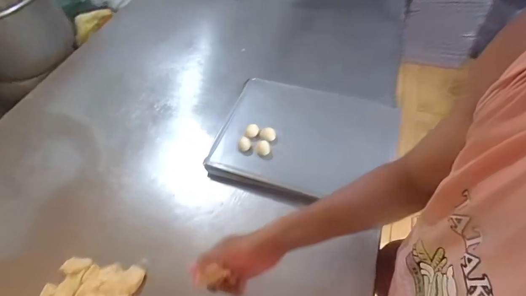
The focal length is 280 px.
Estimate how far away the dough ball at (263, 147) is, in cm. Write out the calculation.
Opposite edges: (263, 140), (263, 156)
Physical size ≈ 4.2 cm
Size in the image = 156 − 140 = 16 px
Distance from the camera = focal length × physical size ÷ size in the image = 280 × 4.2 ÷ 16 = 73.5 cm
